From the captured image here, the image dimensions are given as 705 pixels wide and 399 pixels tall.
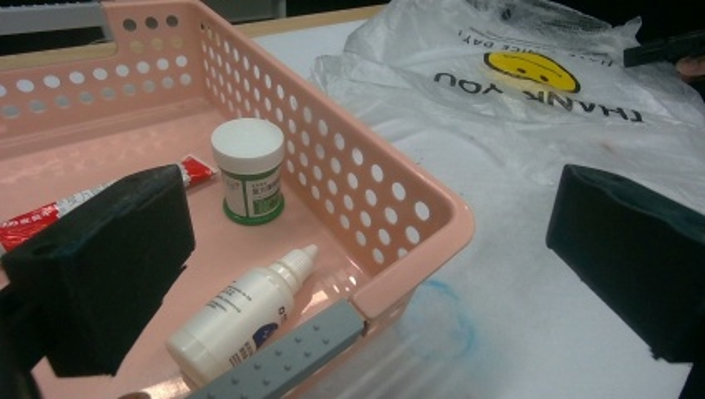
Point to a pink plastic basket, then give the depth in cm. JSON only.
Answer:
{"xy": [399, 200], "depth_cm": 16.9}

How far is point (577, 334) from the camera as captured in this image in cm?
20.1

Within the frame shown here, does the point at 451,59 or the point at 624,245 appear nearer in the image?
the point at 624,245

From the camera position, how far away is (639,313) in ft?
0.209

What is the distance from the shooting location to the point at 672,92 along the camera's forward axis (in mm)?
430

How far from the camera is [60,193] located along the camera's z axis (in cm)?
23.1

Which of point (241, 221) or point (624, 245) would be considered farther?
point (241, 221)

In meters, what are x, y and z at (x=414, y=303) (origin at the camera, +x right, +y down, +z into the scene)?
(0.035, 0.058, 0.204)

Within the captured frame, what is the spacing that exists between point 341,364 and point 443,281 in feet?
0.260

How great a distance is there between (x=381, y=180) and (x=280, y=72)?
3.75 inches

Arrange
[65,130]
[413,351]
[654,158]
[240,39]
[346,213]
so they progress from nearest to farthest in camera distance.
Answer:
1. [413,351]
2. [346,213]
3. [240,39]
4. [65,130]
5. [654,158]

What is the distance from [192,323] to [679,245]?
0.158m

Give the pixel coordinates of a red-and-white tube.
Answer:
(50, 216)

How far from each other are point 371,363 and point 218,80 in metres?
0.240

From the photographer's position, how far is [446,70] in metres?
0.426

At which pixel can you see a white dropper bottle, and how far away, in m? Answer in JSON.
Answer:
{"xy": [241, 311], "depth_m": 0.156}

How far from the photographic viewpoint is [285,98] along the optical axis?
21.8 centimetres

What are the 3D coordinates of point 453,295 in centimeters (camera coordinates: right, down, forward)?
(5.8, 5.5, 21.1)

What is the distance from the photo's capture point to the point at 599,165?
0.325m

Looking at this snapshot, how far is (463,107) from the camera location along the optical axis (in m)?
0.368

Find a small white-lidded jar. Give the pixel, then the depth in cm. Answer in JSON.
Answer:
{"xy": [250, 170], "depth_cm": 19.8}
